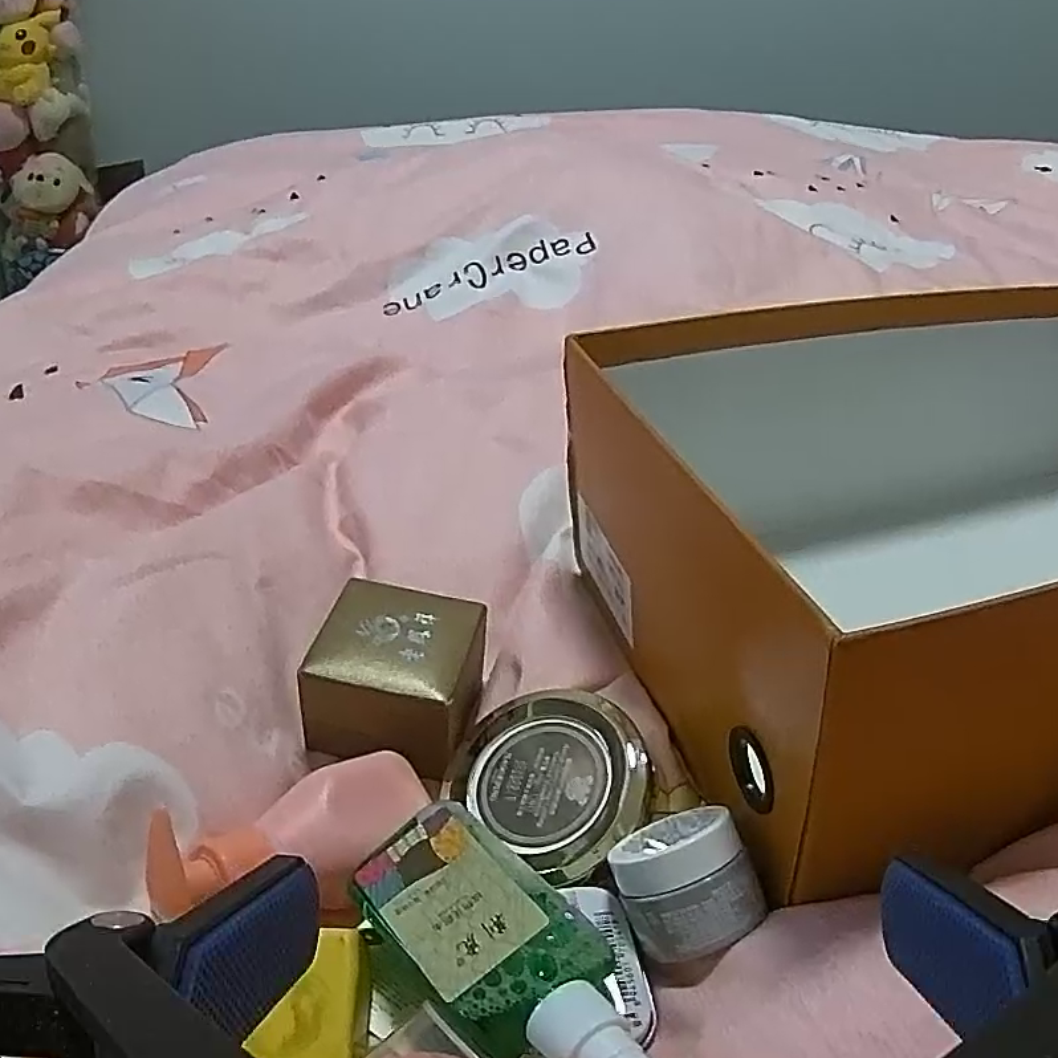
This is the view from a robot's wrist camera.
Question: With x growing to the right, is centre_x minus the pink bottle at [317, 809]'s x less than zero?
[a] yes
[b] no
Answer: [b] no

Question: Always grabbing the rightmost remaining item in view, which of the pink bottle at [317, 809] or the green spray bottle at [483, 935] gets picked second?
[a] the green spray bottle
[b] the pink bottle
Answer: [b] the pink bottle

